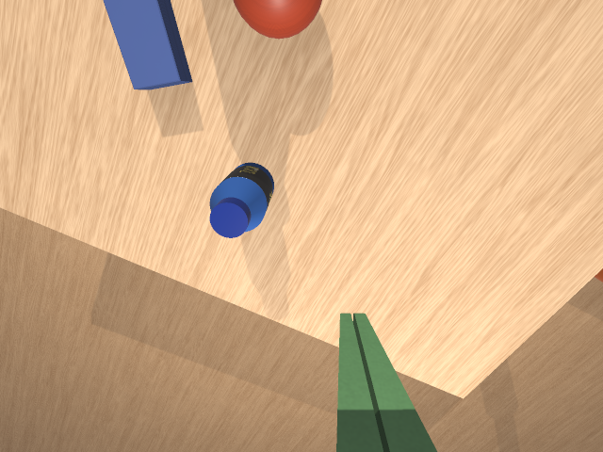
The spot at (192, 338) — depth in m?
Answer: The estimated depth of the spot at (192, 338) from the camera is 1.35 m.
Compute the depth of the spot at (360, 303) in camera coordinates. Measure in m.
Answer: The spot at (360, 303) lies at roughly 0.39 m from the camera.
Distance of the spot at (55, 174) from the lens in m?
Answer: The z-distance from the camera to the spot at (55, 174) is 0.33 m.
Need the closer of the block at (149, 42) and the spot at (35, 428) to the camera.
Answer: Weighing the block at (149, 42) against the spot at (35, 428) for camera distance, the nearer is the block at (149, 42).
